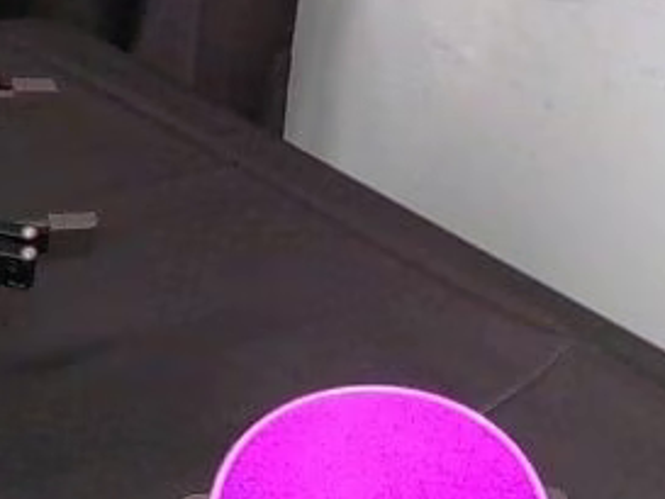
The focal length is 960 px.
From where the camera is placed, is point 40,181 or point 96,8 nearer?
point 40,181

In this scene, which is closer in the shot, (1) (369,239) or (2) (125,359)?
(2) (125,359)

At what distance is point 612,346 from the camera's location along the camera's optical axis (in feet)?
1.673

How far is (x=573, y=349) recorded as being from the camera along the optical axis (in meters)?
0.508

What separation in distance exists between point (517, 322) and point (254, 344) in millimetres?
146

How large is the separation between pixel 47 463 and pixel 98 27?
0.565m

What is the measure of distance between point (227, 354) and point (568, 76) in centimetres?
46.5

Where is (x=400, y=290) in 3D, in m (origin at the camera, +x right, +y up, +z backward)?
(0.038, -0.023, -0.536)

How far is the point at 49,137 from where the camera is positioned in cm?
64.6

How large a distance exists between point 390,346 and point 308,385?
0.056 meters

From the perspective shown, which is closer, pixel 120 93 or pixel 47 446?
pixel 47 446

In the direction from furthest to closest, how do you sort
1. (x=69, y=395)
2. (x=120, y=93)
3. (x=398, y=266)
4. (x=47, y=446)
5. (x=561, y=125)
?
(x=561, y=125) > (x=120, y=93) > (x=398, y=266) > (x=69, y=395) > (x=47, y=446)

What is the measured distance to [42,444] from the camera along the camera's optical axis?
0.403 metres

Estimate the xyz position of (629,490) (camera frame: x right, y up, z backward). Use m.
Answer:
(0.129, -0.105, -0.422)

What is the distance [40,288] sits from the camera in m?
0.497

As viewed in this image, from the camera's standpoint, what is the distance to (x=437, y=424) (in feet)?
0.568

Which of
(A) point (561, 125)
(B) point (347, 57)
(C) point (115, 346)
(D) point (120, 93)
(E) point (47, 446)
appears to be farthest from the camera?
(B) point (347, 57)

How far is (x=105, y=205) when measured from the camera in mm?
577

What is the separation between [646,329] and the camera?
2.707ft

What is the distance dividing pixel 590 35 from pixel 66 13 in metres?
0.452

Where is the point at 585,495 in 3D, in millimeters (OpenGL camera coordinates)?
(109, -106, -417)

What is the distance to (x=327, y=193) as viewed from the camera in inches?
24.53

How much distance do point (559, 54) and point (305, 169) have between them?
0.936 feet
